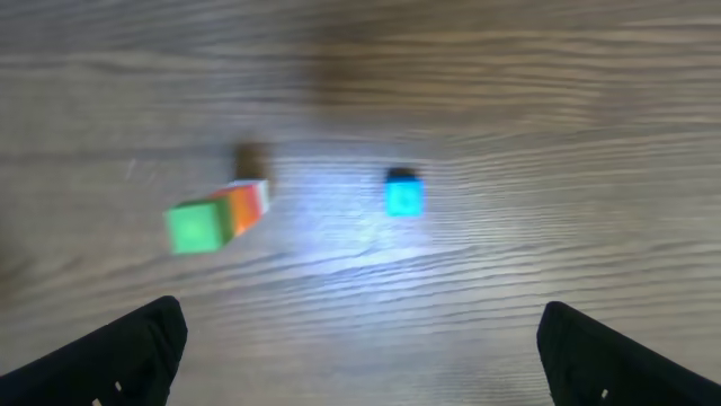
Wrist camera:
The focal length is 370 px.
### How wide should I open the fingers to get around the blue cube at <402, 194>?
2.6 centimetres.

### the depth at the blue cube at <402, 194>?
26.9 centimetres.

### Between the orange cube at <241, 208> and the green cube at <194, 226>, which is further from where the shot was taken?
The orange cube.

